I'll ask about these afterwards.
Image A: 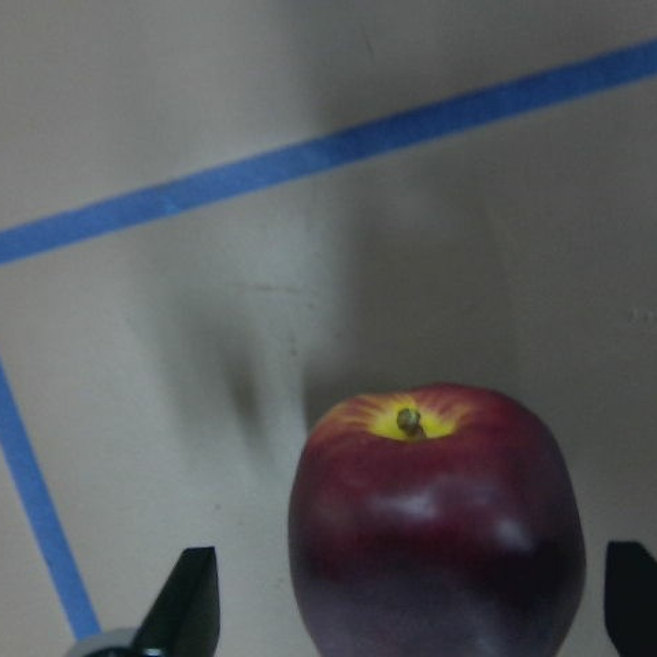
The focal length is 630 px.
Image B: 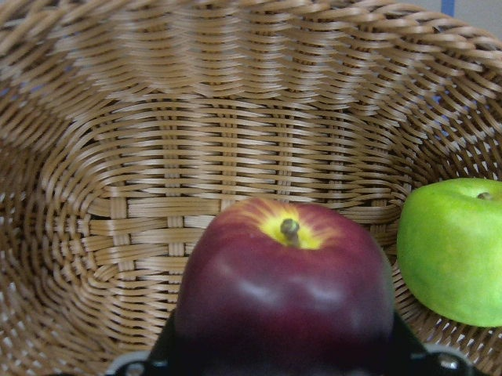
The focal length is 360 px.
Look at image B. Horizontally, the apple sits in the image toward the right.
